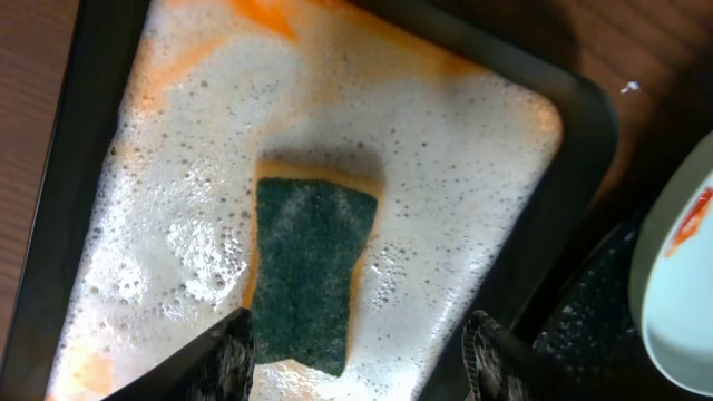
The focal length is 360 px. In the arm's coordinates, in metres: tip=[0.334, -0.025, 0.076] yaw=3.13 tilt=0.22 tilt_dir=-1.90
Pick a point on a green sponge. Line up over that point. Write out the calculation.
Green sponge: at (315, 213)
Spot straight below the gripper: (347, 238)
Offset right in the picture ≈ -0.014 m
Offset up in the picture ≈ 0.012 m
Picture right, in the arm's axes = (cos(yaw), sin(yaw)) = (cos(3.13), sin(3.13)) = (-1.000, 0.012)
Picture up, in the arm's axes = (-sin(yaw), cos(yaw)) = (-0.012, -1.000)
Move = offset right × picture right + offset up × picture up = -0.014 × (-1.000, 0.012) + 0.012 × (-0.012, -1.000) = (0.014, -0.012) m
New position = tip + move = (0.334, -0.025) + (0.014, -0.012) = (0.348, -0.037) m
Length of the move = √(0.014² + (-0.012)²) = 0.018 m
Lined up before moving (within 0.02 m)? 0.018 < 0.02, so yes
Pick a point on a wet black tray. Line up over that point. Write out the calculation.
Wet black tray: at (109, 18)
Spot straight below the gripper: (347, 238)
Offset right in the picture ≈ -0.094 m
Offset up in the picture ≈ 0.091 m
Picture right, in the arm's axes = (cos(yaw), sin(yaw)) = (cos(3.13), sin(3.13)) = (-1.000, 0.012)
Picture up, in the arm's axes = (-sin(yaw), cos(yaw)) = (-0.012, -1.000)
Move = offset right × picture right + offset up × picture up = -0.094 × (-1.000, 0.012) + 0.091 × (-0.012, -1.000) = (0.093, -0.092) m
New position = tip + move = (0.334, -0.025) + (0.093, -0.092) = (0.427, -0.117) m
Length of the move = √(0.093² + (-0.092)²) = 0.131 m
Lined up before moving (within 0.02 m)? 0.131 ≥ 0.02, so no
